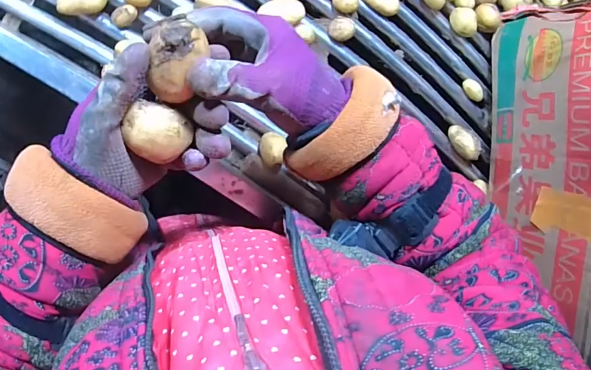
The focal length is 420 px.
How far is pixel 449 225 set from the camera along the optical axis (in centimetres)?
32.3

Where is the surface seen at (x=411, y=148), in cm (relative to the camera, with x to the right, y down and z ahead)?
(8.8, -2.9, 30.9)

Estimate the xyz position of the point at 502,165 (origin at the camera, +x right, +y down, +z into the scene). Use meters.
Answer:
(0.258, -0.030, 0.476)

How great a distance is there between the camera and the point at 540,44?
1.345 feet

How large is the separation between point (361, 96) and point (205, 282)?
0.161 meters

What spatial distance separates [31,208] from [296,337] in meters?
0.186

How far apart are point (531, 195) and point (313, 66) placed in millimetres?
295

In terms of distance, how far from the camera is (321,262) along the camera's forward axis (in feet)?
0.843

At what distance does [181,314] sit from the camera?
22.1 centimetres

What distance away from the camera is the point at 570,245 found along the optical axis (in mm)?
351

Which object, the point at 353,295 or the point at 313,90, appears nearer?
the point at 353,295

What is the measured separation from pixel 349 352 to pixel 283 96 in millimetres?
160

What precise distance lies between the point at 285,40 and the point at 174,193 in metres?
0.414

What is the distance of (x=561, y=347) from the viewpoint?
0.663 ft

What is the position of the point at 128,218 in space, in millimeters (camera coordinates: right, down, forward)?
(-116, 22, 276)

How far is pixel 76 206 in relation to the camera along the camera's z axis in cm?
24.1

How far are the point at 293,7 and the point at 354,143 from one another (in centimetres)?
21.7

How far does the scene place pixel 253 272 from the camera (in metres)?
0.243

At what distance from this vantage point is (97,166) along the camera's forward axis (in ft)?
0.824
